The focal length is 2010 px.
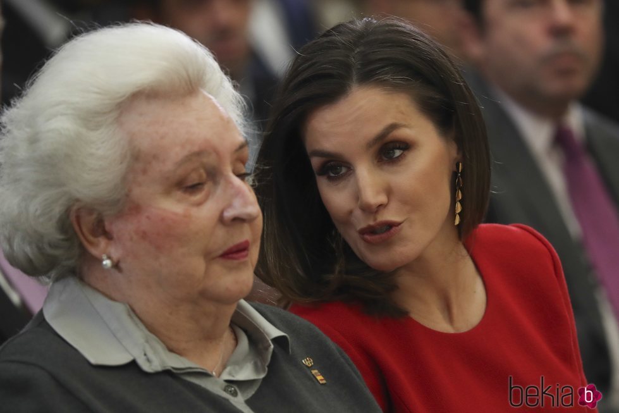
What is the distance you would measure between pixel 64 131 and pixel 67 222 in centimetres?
18

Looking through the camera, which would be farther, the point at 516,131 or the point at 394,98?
the point at 516,131

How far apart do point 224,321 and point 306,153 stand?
0.89 meters

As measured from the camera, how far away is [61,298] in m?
3.74

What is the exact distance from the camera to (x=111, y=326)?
11.9 ft

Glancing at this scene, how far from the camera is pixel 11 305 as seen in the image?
15.6 ft

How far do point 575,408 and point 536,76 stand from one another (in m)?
3.45

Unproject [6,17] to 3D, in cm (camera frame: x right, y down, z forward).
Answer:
(-141, -88, 936)

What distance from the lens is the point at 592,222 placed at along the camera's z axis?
301 inches

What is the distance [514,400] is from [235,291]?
1112 millimetres

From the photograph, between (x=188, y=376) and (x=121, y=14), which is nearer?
(x=188, y=376)

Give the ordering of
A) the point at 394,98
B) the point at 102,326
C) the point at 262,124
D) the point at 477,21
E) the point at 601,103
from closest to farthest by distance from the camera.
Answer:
the point at 102,326 < the point at 394,98 < the point at 262,124 < the point at 477,21 < the point at 601,103

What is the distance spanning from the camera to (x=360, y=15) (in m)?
5.01

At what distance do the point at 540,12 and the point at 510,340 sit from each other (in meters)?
3.42

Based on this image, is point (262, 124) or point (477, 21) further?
point (477, 21)

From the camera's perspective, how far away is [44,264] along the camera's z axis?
377 cm

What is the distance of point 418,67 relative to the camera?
455 cm

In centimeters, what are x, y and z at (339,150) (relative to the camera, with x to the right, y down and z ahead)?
(7, -12, 441)

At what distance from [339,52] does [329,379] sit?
0.78m

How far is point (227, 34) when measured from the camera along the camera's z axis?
8727 mm

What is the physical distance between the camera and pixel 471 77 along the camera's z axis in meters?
7.86

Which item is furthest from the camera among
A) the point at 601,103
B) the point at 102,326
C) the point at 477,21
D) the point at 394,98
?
the point at 601,103

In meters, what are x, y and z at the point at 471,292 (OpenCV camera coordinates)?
(0.40, 0.21, 4.97)
